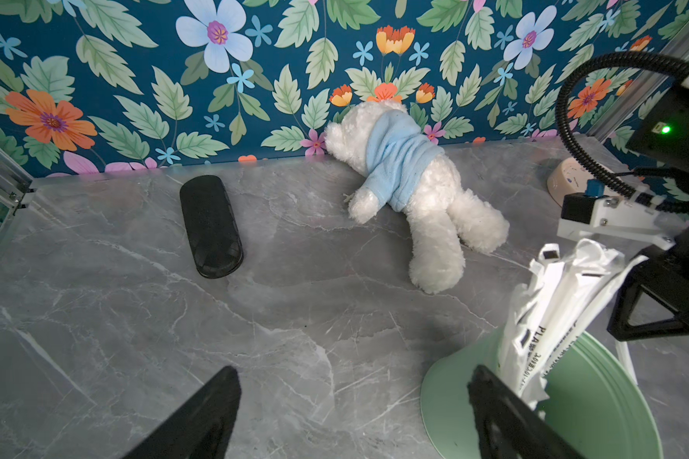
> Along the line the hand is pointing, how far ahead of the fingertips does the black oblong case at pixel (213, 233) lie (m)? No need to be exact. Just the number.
0.24
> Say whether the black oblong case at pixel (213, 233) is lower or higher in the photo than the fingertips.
higher
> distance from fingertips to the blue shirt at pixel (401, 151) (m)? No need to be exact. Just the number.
0.32
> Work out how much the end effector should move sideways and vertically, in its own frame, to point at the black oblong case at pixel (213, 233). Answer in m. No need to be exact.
left 0.19 and down 0.07
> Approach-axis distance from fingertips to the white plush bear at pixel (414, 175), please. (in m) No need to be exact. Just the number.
0.29
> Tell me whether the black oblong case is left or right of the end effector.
left
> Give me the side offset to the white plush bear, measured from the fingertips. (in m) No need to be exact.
right 0.08
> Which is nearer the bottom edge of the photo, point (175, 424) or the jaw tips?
point (175, 424)
